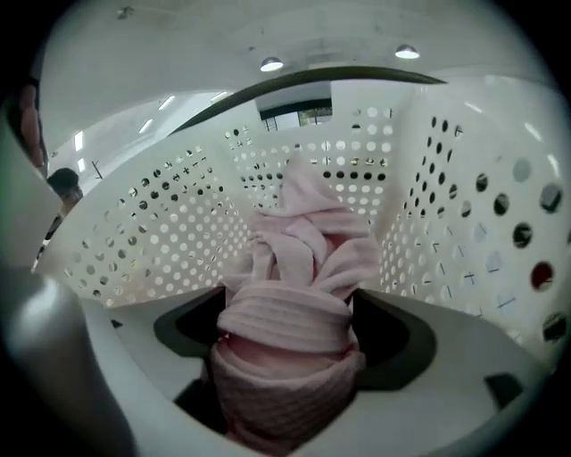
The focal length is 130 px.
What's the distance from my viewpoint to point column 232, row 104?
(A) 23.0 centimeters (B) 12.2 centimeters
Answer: (A) 23.0 centimeters
